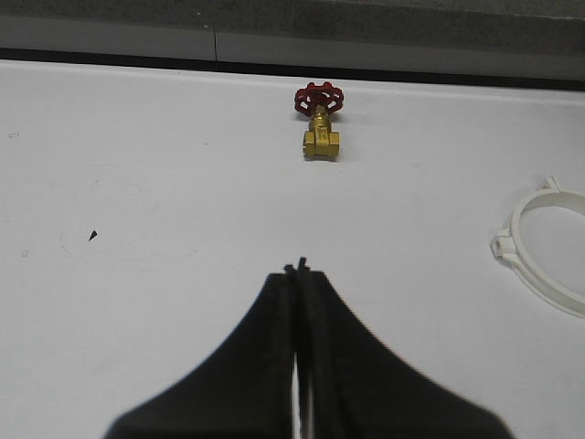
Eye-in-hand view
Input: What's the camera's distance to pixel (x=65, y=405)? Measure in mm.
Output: ~297 mm
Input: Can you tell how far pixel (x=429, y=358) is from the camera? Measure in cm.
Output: ~33.5 cm
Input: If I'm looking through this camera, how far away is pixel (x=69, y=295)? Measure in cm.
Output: ~34.4 cm
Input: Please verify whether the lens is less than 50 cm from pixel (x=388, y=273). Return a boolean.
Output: true
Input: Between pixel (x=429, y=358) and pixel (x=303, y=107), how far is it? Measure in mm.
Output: ~275 mm
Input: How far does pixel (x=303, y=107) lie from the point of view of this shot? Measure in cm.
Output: ~47.9 cm
